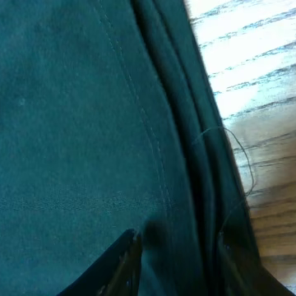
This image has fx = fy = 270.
Q: If the jaws kept going straight ahead, would they pass within 40 mm of the black cloth at (22, 123)? True or false?
A: False.
